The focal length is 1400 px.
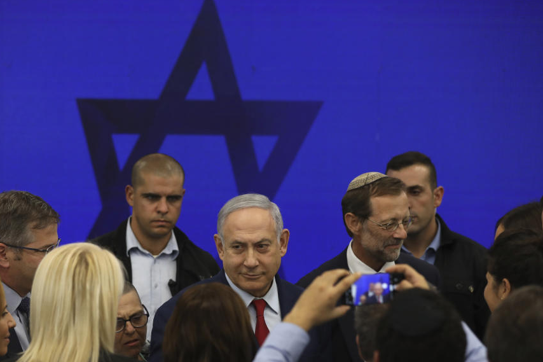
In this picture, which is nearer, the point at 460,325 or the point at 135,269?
the point at 460,325

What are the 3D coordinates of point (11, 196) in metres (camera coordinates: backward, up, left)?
(-6.27, -0.07, 1.16)

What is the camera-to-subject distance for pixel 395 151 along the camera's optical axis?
32.4 ft

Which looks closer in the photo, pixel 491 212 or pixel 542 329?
pixel 542 329

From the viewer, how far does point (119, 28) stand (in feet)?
32.1

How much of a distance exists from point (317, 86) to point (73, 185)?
1.84 m

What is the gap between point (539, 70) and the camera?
9951 millimetres

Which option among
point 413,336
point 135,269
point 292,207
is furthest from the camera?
point 292,207

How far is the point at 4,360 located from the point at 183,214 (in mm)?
5728

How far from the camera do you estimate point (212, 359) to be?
3960 millimetres

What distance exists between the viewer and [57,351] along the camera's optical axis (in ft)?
13.2

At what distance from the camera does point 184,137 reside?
985cm

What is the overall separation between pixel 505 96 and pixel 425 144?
2.19 ft

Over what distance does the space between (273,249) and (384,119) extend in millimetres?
4111

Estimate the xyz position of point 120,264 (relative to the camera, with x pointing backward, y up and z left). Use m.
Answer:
(-4.48, -0.27, 0.48)

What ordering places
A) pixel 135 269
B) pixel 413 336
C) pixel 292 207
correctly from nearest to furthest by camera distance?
pixel 413 336 < pixel 135 269 < pixel 292 207

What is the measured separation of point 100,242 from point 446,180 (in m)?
2.71

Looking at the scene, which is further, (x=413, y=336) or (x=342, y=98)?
(x=342, y=98)

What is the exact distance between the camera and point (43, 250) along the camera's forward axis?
243 inches

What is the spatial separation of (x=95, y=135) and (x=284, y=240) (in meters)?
3.78

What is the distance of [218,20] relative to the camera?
980 centimetres

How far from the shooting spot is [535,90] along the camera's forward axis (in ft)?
32.7

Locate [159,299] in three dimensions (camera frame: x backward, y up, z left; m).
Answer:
(-8.25, -0.70, 0.66)
